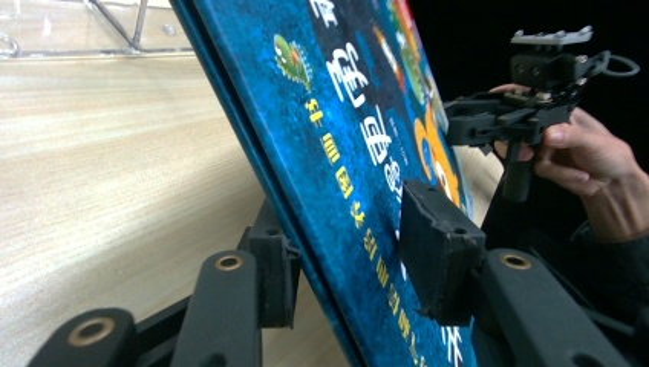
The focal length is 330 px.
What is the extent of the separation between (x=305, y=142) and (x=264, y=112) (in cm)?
1.4

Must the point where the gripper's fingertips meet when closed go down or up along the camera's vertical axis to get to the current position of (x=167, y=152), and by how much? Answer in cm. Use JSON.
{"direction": "up", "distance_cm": 2.5}

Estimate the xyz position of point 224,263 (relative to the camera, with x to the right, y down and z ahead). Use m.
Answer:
(-0.021, 0.017, 0.069)

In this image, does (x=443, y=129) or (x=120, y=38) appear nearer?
(x=120, y=38)

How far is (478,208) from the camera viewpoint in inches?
13.90

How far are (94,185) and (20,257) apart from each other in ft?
0.128

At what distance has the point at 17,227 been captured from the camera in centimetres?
12.1

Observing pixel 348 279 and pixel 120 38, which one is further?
pixel 120 38

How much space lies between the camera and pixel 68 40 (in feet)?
0.603

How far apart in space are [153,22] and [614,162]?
1.259ft

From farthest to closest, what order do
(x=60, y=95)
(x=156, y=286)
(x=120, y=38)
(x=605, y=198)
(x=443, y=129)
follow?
(x=605, y=198)
(x=443, y=129)
(x=120, y=38)
(x=60, y=95)
(x=156, y=286)

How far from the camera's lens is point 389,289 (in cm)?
9.2

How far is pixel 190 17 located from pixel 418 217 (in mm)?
67

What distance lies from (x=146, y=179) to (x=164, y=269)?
48mm

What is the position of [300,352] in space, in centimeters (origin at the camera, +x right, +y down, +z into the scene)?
(-1.1, 7.8, 15.3)

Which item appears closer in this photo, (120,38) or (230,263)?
(230,263)

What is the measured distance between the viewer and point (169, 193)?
16.4 centimetres

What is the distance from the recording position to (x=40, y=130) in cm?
14.7

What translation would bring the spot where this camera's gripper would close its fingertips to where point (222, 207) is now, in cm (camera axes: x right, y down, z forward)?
(-6.4, 0.5, 6.3)

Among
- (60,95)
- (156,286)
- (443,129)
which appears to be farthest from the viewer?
(443,129)

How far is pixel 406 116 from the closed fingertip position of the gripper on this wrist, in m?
0.087

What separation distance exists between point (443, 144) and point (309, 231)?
8.07 inches

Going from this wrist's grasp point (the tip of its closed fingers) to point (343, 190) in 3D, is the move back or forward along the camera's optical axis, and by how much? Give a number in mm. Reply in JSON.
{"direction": "back", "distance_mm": 28}

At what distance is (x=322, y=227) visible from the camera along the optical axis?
0.240 feet

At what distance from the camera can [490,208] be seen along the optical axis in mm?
377

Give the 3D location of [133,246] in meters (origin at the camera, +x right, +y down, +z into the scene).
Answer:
(-0.081, 0.027, 0.140)

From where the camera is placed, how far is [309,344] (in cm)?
15.8
